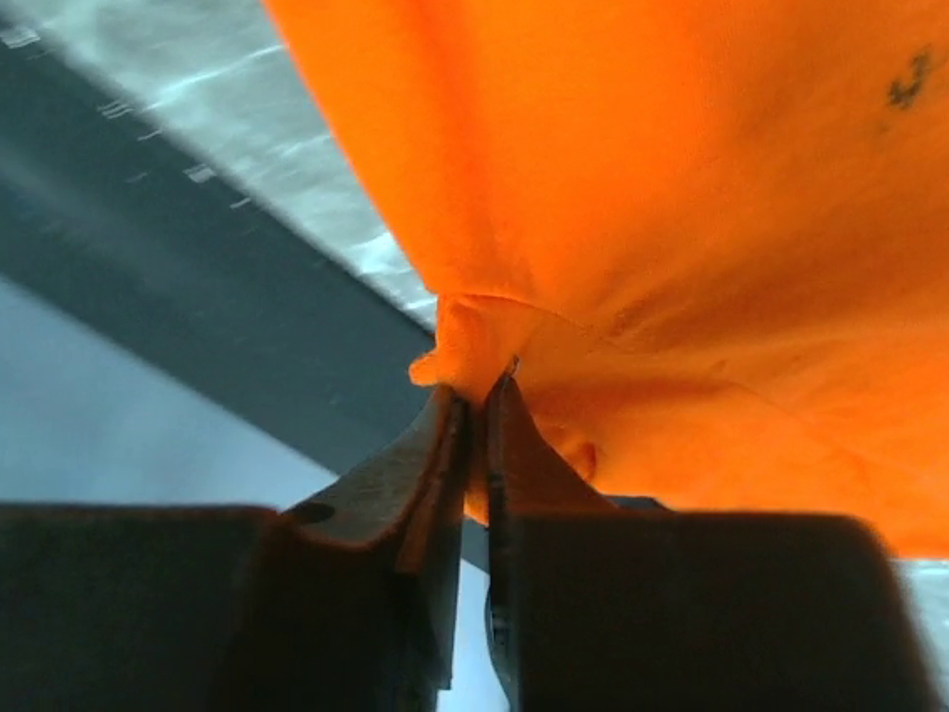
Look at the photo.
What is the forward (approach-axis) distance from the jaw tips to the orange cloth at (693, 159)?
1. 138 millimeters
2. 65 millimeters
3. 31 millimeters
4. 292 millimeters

3

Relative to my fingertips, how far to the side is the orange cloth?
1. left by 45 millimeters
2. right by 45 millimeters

2

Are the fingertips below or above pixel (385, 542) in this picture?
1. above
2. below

1

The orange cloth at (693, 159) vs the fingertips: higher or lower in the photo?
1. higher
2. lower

1

